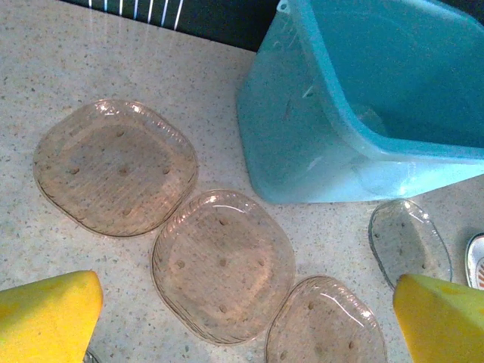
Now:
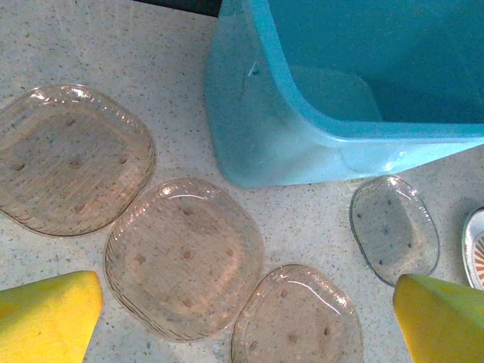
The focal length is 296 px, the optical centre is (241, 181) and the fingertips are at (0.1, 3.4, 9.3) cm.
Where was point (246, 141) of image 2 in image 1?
[285, 156]
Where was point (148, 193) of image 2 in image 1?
[190, 202]
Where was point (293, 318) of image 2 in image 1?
[319, 330]
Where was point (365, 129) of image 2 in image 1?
[404, 146]
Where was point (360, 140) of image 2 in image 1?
[400, 154]
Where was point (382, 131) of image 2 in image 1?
[417, 149]
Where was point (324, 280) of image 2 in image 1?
[349, 294]
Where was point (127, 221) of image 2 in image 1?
[170, 227]
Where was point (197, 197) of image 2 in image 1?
[233, 209]
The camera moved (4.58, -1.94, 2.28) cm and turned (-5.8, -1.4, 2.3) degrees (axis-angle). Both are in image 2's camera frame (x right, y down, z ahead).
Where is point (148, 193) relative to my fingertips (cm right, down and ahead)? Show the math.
Match in image 1: (190, 202)
Lens distortion: small
With the camera's turn undone = (190, 202) rotated by (5.8, 1.4, -2.3) degrees = (198, 174)
Shift in x = 198 - 148 = 50 px
Pixels from centre = 198 - 241 = -43 px
Depth = (focal length × move right - pixels from centre × move ahead) / shift = (296 × 4.58 - (-43) × 2.28) / 50 = (1355.68 - (-98.04)) / 50 = 1453.72 / 50 = 29.1 cm
Right of the camera = (x - centre x) × depth / focal length = (148 - 241) × 29.1 / 296 = -9.1 cm
Down from the camera = (y - centre y) × depth / focal length = (193 - 181) × 29.1 / 296 = 1.2 cm
From the fingertips = (right, down, depth) - fingertips = (-9.1, 1.2, 29.1) - (0.1, 3.4, 9.3) = (-9.2, -2.2, 19.8) cm
Is that point where the fingertips would close? no
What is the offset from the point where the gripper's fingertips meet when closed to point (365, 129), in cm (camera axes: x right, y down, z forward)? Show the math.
Match in image 1: (404, 146)
Lens distortion: small
With the camera's turn undone = (404, 146) rotated by (5.8, 1.4, -2.3) degrees = (415, 107)
Shift in x = 415 - 365 = 50 px
Pixels from centre = 415 - 241 = 174 px
Depth = (focal length × move right - pixels from centre × move ahead) / shift = (296 × 4.58 - 174 × 2.28) / 50 = (1355.68 - 396.72) / 50 = 958.96 / 50 = 19.2 cm
Right of the camera = (x - centre x) × depth / focal length = (365 - 241) × 19.2 / 296 = 8.0 cm
Down from the camera = (y - centre y) × depth / focal length = (129 - 181) × 19.2 / 296 = -3.4 cm
From the fingertips = (right, down, depth) - fingertips = (8.0, -3.4, 19.2) - (0.1, 3.4, 9.3) = (7.9, -6.8, 9.9) cm
Is that point where the fingertips would close? no
